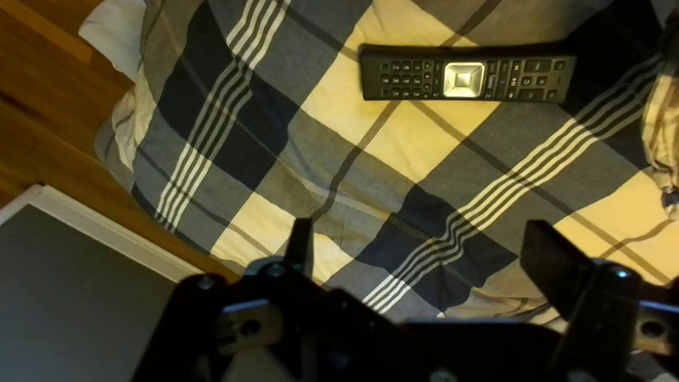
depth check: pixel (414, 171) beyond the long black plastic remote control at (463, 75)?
Yes

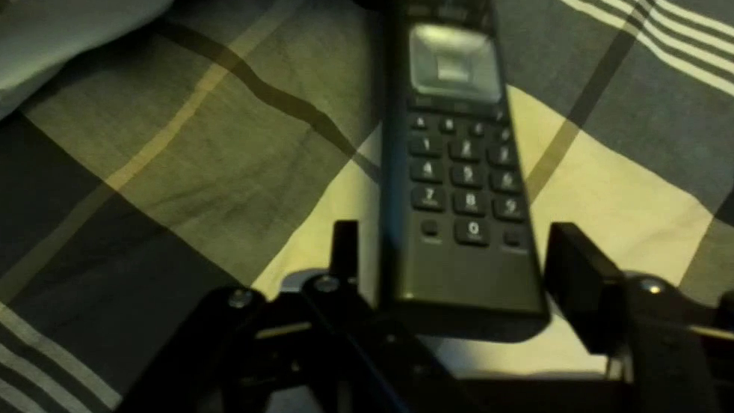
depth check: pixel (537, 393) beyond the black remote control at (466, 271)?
No

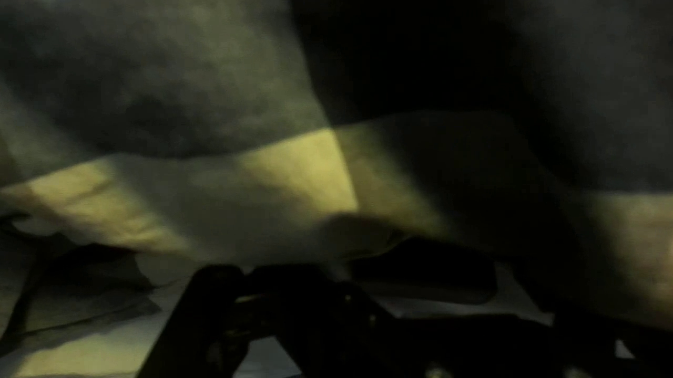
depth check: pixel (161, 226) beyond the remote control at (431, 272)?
No

